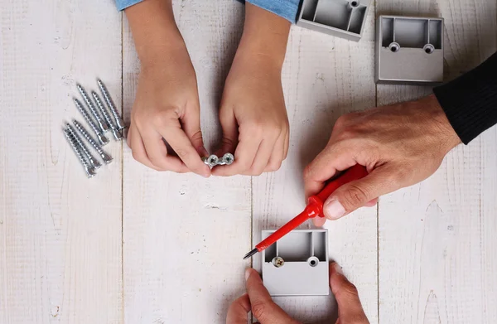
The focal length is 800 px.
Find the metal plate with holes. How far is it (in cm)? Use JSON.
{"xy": [296, 263], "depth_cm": 69.3}
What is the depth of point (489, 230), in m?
0.713
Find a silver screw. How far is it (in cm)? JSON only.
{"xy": [111, 105], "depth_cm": 70.7}
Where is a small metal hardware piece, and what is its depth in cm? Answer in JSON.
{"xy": [409, 50], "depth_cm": 70.3}
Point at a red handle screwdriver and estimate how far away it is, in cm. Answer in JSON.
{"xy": [311, 207], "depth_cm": 65.8}
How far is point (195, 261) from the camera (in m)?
0.704
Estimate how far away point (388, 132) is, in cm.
66.2
